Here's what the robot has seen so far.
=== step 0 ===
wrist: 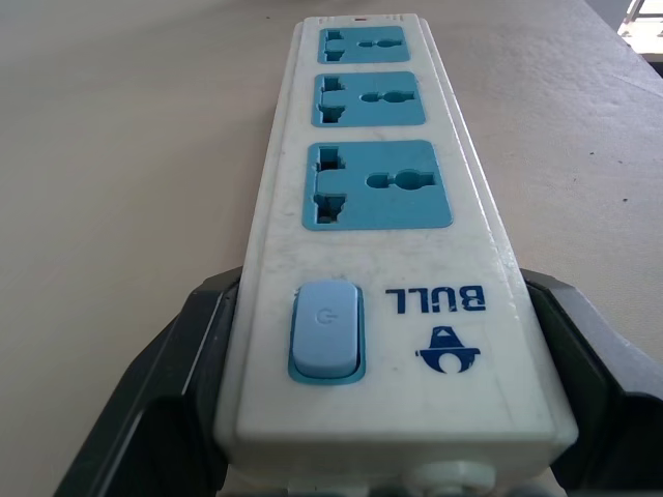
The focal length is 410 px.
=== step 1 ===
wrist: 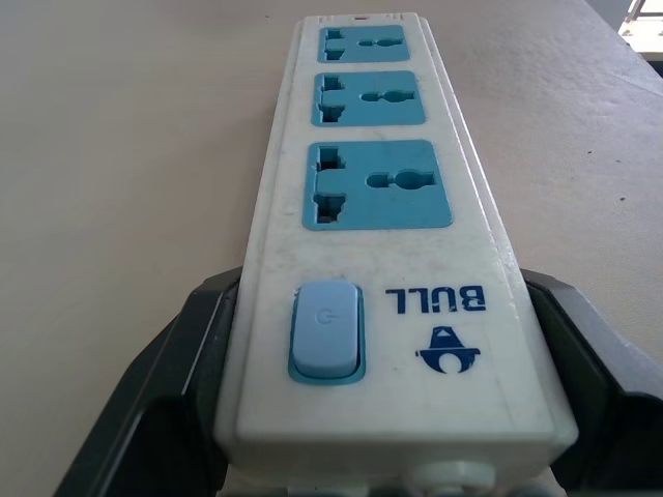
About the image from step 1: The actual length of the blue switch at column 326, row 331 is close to 0.7 in.
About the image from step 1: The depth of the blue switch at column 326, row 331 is 2.7 in.
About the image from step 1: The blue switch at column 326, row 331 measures 0.5 in across.
